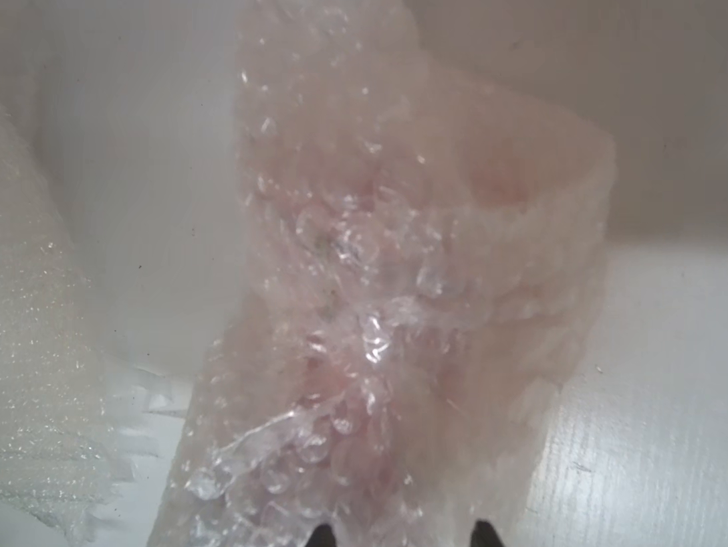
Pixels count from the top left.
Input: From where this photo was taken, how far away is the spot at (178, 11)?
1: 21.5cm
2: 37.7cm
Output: 1
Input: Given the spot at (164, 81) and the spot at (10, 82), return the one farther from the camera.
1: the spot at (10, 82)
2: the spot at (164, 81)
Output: 1
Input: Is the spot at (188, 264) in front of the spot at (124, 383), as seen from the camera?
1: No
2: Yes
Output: 2
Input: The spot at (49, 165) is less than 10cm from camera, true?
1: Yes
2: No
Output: 2
